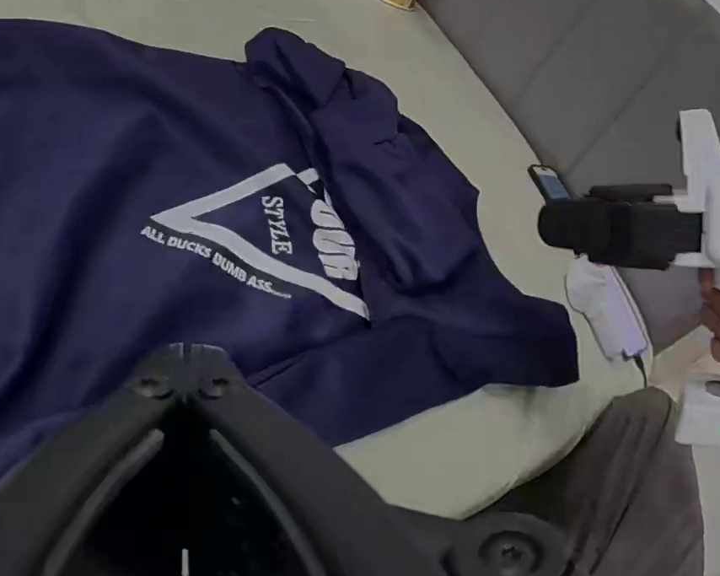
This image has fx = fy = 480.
The point at (349,390) lies at roughly 0.339 m from the camera.
The camera is separated from the point at (287,274) by 0.381 m.
The point at (277,321) sits 0.356 m from the camera.
The direct distance between the point at (277,321) and the point at (542,44) works out to 0.684 m.
Checking the point at (361,370) against the point at (384,42), the farther from the camera turns out to be the point at (384,42).
The point at (379,433) lies at roughly 0.361 m from the camera.
